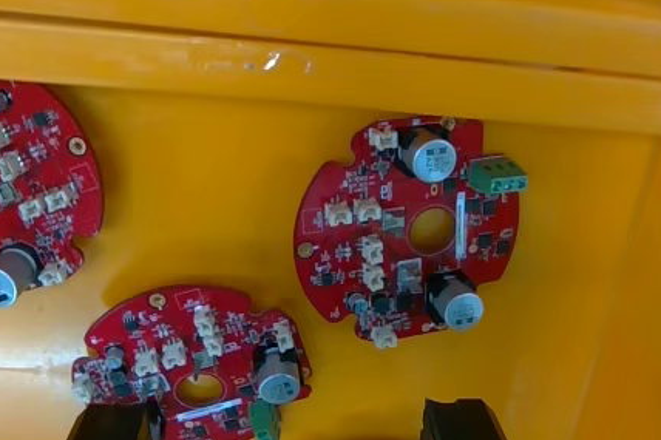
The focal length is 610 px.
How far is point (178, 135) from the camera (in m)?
0.22
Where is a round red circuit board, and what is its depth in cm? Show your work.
Position in the image: (332, 270)
Edge pixels: (294, 240), (517, 215)
Span in the image = sqrt((517 - 294)**2 + (240 - 215)**2) = 224 px
True span ~ 8.9 cm
Distance = focal length * true span / span in the image = 610 * 8.9 / 224 = 24.2 cm
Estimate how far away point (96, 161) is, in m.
0.21
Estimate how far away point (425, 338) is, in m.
0.26
